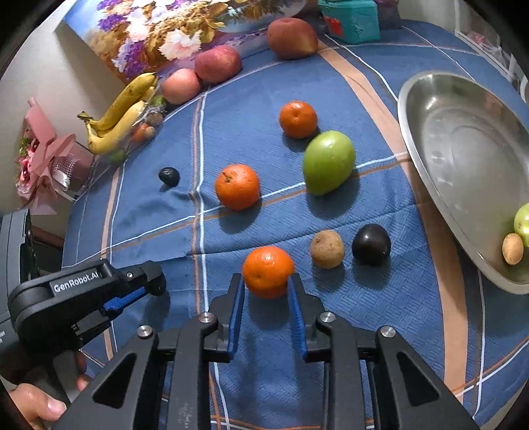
Q1. The dark plum should sit in the middle of the final image. Adding canvas is not allowed, only trimming: which side, left or right?
A1. left

Q2. If the robot must leave behind whichever item appears nearer the top of the photo, which of the brown fruit near 327,248 or the green mango does it take?
A2. the brown fruit

Q3. Someone sharing the camera's viewpoint is told to glance toward the dark plum. With 12 o'clock straight ahead, should they glance nearer 9 o'clock or 3 o'clock?
A3. 3 o'clock

